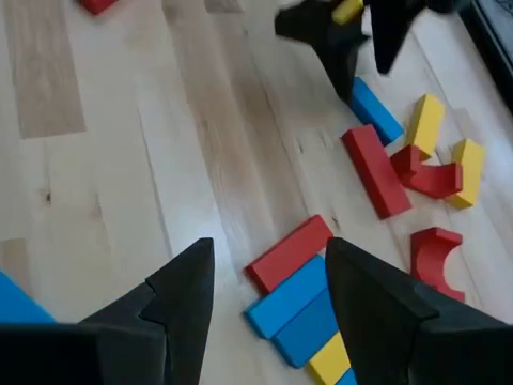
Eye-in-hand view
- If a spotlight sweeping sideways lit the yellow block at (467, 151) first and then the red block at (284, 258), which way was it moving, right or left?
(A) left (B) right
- A
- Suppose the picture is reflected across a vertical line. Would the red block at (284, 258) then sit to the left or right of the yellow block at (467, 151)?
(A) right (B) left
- A
